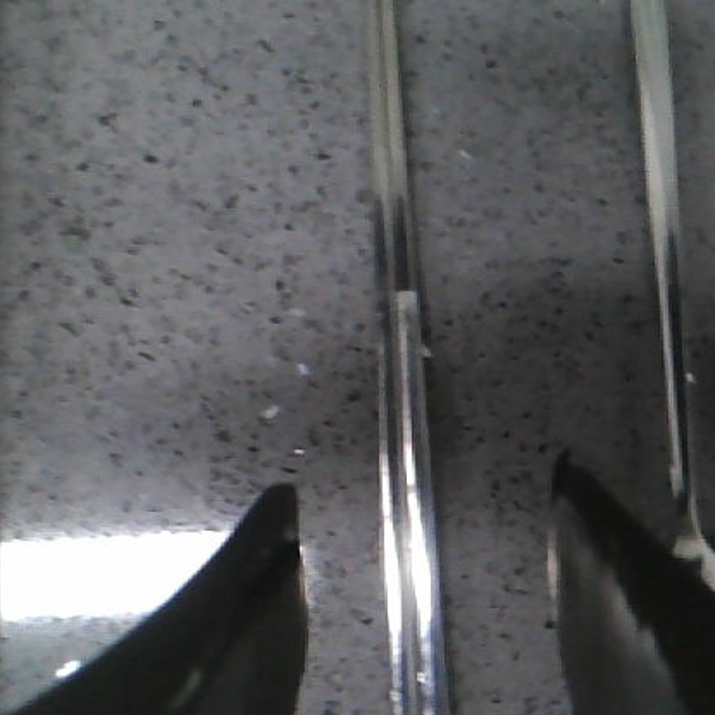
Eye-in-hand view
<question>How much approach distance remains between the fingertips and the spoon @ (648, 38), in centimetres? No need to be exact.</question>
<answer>12</answer>
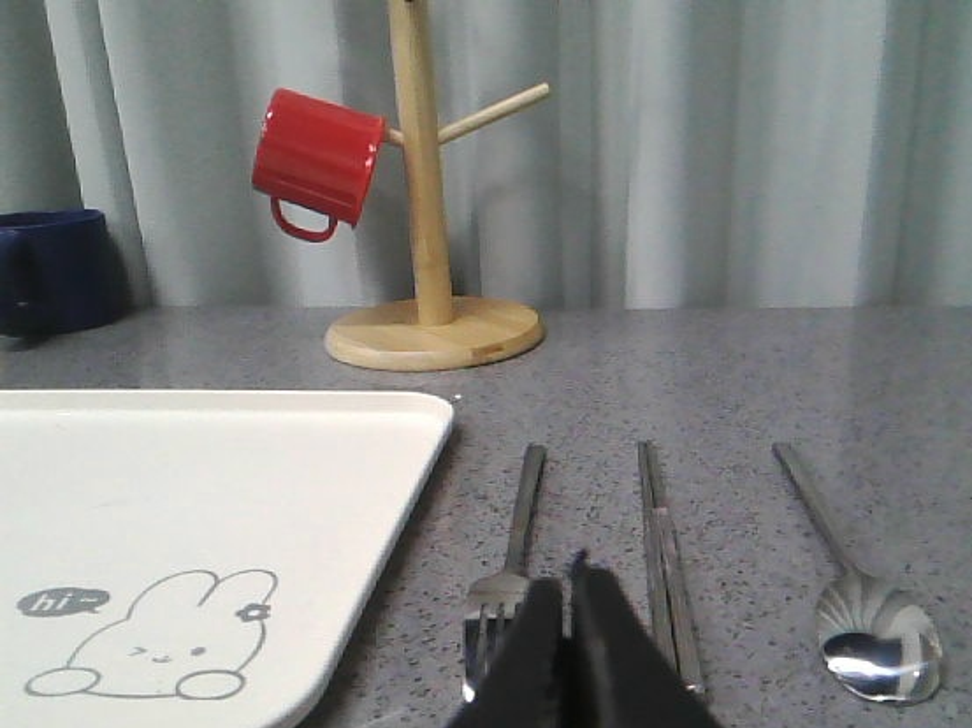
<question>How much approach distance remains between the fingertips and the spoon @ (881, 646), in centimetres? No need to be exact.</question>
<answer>13</answer>
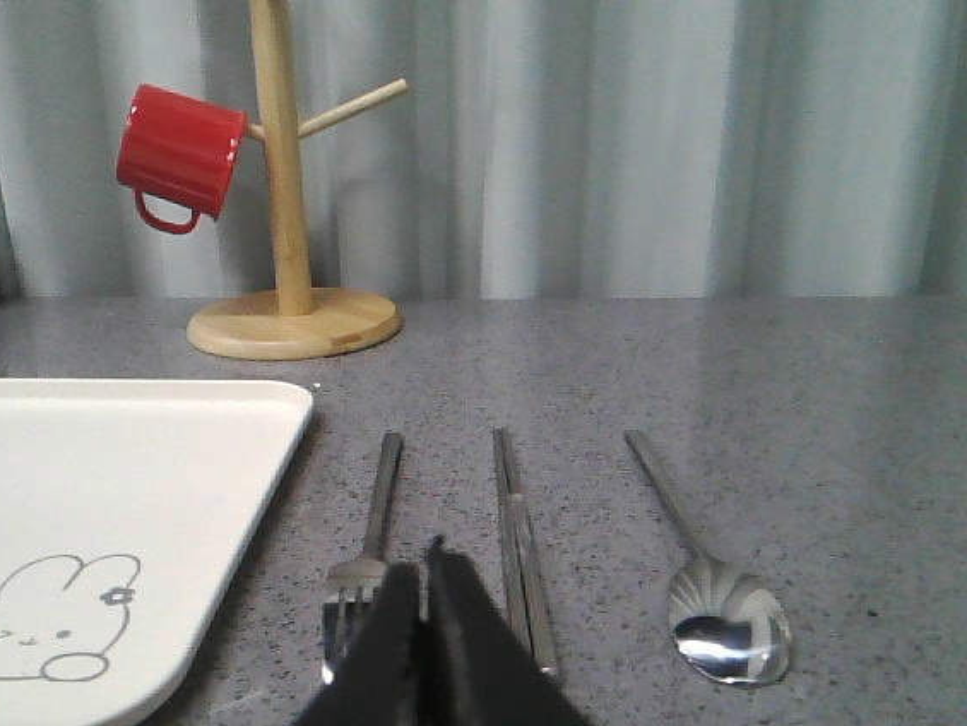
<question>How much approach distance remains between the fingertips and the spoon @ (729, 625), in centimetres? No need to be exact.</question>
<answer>13</answer>
